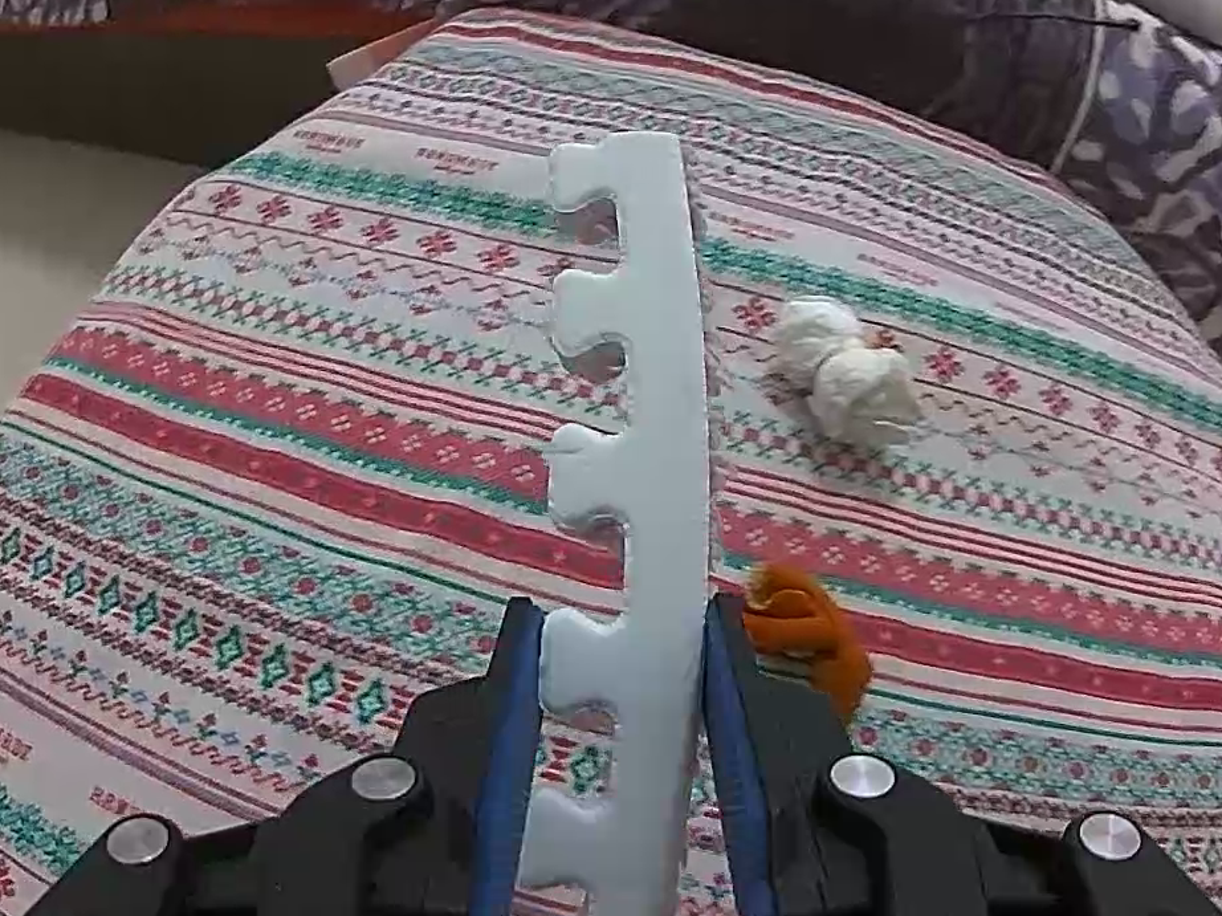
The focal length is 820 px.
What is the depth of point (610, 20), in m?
0.476
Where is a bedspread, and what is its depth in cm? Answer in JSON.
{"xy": [252, 512], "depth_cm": 27.3}
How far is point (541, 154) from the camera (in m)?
0.379
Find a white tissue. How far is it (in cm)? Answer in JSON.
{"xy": [863, 399], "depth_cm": 28.9}
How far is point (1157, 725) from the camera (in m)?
0.258
